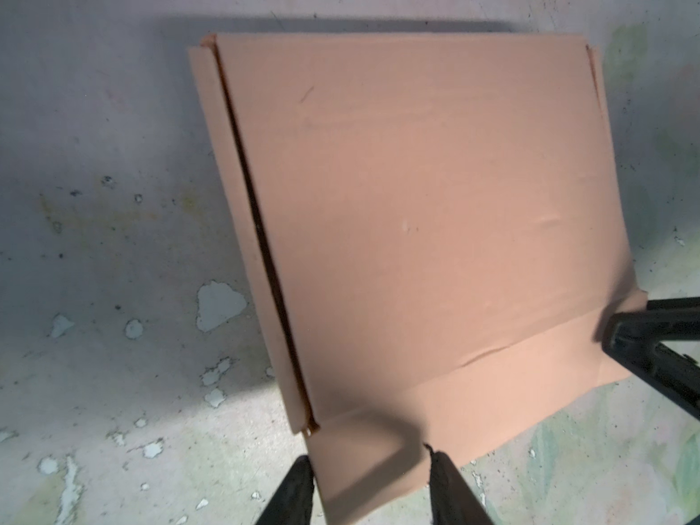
The range from the camera to the box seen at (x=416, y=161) is 10.0cm.
To center the box on the tool axis, the gripper moves 1.4cm to the right and 7.8cm up.
